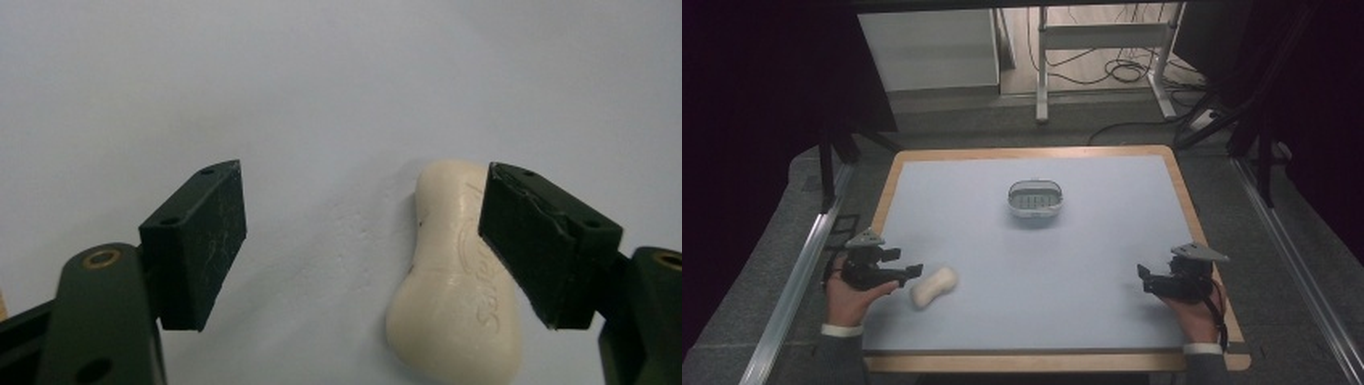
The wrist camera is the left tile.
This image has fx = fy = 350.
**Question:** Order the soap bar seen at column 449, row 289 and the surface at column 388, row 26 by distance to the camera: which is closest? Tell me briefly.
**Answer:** the soap bar seen at column 449, row 289

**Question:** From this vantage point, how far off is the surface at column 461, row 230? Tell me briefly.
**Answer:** 137 millimetres, roughly.

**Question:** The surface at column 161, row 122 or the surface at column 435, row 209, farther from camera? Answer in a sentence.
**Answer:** The farther one is the surface at column 161, row 122.

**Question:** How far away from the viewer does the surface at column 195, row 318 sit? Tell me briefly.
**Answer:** Somewhere near 76 millimetres.

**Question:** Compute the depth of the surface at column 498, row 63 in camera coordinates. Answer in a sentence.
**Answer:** Its depth is about 236 millimetres.

